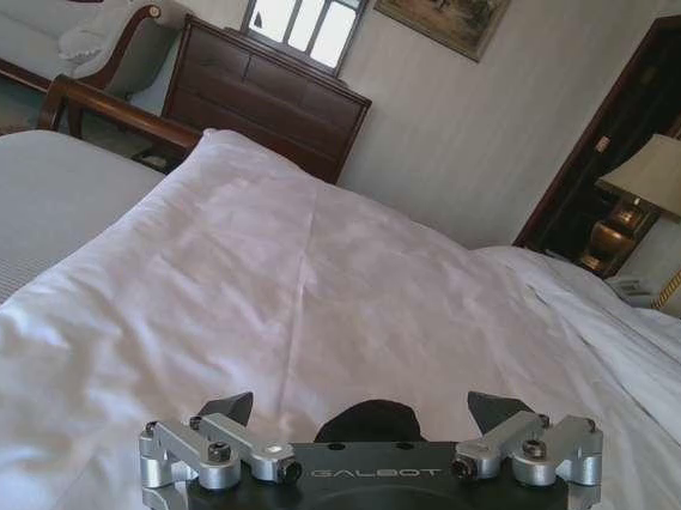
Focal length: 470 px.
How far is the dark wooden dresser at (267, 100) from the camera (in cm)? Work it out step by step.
Actual size ≈ 111.6 cm
Opposite edges: (176, 64), (356, 136)
Apparent size = sqrt((356 - 176)^2 + (136 - 64)^2) = 194 px
Distance = focal length * actual size / apparent size = 470 * 111.6 / 194 = 270.4 cm
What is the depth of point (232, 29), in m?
2.978
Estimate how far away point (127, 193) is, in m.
1.239
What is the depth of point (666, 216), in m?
2.268
